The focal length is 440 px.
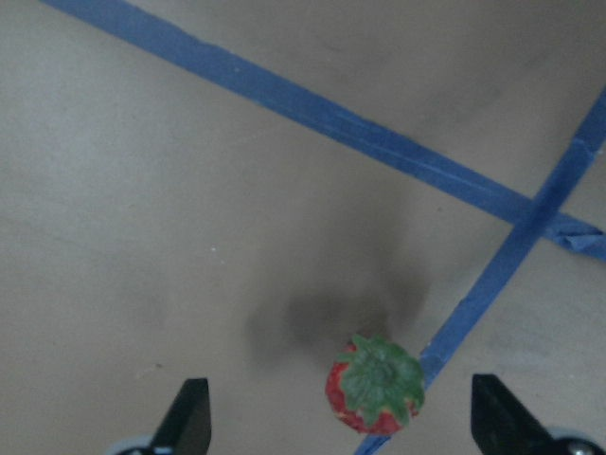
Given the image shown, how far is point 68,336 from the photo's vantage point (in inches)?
6.30

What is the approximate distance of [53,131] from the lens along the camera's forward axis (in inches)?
5.23

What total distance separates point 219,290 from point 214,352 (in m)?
0.026

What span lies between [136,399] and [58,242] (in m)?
0.069

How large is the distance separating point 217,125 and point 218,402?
0.106m

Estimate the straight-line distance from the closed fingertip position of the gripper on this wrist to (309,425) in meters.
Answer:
0.028

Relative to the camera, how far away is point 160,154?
0.136m

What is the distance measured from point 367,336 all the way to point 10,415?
0.475 feet

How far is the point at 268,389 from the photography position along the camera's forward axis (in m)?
0.169

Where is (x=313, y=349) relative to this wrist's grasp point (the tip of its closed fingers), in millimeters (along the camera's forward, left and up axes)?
(2, 9, 13)

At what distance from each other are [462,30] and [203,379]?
13.2 cm

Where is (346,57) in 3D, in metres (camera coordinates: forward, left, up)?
(0.125, -0.012, 0.049)

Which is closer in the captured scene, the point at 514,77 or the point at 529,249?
the point at 514,77

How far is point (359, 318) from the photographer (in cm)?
15.8

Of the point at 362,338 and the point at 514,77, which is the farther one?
the point at 362,338

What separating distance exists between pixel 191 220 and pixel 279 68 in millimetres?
55

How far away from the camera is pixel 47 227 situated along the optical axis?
0.144 m

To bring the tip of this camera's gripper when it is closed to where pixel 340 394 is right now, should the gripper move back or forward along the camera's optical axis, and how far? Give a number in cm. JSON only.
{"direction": "back", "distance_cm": 1.9}

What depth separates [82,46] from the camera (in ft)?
0.407

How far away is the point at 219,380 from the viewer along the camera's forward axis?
6.59 inches

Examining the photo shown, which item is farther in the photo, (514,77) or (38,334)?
(38,334)

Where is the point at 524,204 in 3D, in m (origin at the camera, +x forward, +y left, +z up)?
(0.142, -0.071, 0.008)

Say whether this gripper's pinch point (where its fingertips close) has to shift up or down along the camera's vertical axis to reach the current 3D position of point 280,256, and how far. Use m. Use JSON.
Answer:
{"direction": "up", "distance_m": 0.049}

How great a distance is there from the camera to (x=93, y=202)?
0.141 metres

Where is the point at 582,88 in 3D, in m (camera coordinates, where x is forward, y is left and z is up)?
(0.129, -0.082, 0.041)
